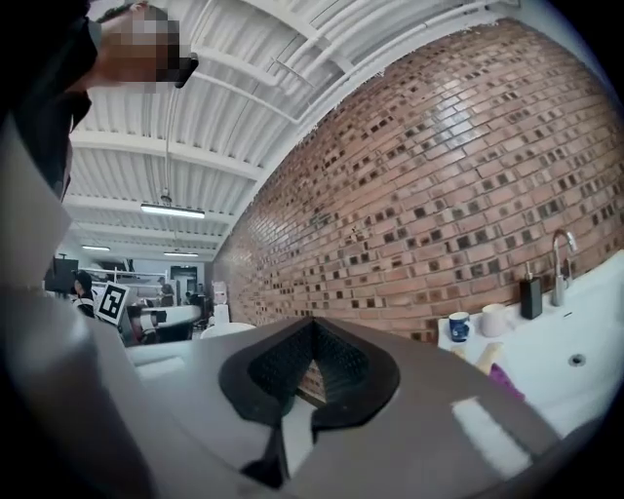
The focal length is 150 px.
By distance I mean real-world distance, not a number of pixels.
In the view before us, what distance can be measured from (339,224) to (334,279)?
33.8 centimetres

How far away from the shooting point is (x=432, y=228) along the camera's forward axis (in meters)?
0.53

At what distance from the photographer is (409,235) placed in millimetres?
604

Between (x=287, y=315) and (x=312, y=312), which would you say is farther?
(x=287, y=315)

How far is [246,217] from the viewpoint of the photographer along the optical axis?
2.20 meters

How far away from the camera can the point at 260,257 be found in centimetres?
167.3

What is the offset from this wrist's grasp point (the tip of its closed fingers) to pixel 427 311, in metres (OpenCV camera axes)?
(0.484, 0.229, 0.407)

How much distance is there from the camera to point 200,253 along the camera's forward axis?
13.732ft

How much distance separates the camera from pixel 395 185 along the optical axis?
656 mm

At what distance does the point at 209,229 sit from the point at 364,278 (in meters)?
4.28

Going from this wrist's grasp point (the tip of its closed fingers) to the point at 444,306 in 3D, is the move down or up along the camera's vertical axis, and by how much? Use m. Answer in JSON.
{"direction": "down", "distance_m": 0.197}

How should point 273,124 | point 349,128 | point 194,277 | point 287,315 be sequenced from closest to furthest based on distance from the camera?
point 349,128, point 287,315, point 273,124, point 194,277

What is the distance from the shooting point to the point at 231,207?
2.87 metres

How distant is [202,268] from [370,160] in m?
5.64

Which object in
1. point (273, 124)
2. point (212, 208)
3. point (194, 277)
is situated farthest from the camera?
point (194, 277)

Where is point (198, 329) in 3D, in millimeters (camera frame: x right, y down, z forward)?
(-3203, 2286, 3041)

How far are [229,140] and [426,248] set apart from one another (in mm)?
2290

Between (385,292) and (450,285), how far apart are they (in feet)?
0.97

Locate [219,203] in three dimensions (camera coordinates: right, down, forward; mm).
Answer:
(-1981, -877, 2646)

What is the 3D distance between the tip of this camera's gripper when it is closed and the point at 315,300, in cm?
94.3

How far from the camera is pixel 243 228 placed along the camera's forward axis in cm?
226.6

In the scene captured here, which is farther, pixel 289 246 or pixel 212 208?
pixel 212 208

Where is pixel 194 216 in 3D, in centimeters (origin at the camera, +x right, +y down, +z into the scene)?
(-219.3, -52.3, 218.2)

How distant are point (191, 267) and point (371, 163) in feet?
18.80

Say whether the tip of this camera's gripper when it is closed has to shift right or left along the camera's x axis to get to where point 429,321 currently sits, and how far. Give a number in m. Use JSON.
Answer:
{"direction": "right", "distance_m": 0.492}

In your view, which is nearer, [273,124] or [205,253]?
[273,124]

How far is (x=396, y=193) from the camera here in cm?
65.3
